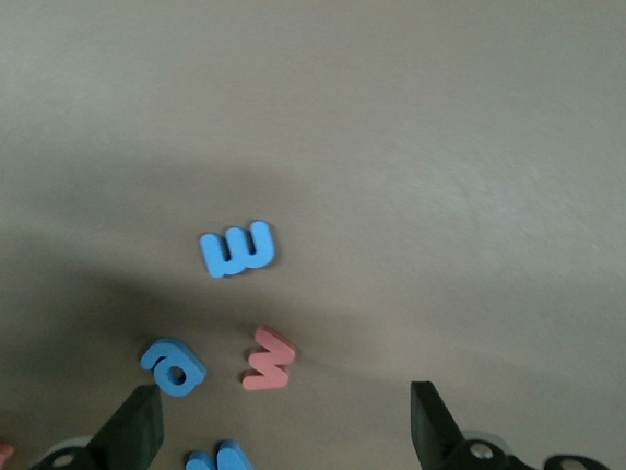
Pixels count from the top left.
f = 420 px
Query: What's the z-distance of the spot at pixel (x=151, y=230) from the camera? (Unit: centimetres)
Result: 23.1 centimeters
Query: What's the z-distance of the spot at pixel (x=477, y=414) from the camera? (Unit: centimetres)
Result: 24.3 centimeters
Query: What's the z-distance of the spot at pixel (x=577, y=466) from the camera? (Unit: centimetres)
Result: 9.4 centimeters
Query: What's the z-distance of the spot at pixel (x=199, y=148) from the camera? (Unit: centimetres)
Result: 22.7 centimeters
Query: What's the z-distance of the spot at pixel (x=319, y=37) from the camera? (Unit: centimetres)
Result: 22.1 centimeters
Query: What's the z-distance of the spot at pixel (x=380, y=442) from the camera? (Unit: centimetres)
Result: 24.5 centimeters
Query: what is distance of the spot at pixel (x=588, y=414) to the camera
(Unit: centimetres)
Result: 24.4 centimeters
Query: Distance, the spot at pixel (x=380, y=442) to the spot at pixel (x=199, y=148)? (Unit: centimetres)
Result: 19.6 centimeters
